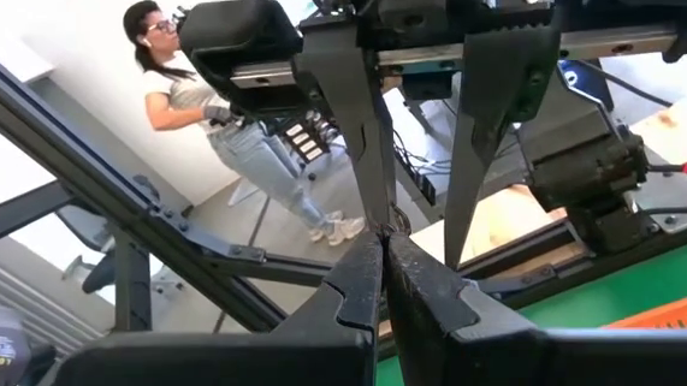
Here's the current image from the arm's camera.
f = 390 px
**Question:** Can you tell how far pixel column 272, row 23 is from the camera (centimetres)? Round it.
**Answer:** The depth is 15 cm.

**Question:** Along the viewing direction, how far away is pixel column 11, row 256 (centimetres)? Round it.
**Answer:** That's 307 cm.

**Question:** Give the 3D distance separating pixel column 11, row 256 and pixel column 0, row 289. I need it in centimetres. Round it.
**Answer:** About 25 cm apart.

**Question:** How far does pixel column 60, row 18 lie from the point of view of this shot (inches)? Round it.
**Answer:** It's about 120 in away.

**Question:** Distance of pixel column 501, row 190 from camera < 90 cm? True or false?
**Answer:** True

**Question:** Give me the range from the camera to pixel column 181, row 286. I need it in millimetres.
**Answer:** The depth is 3210 mm.

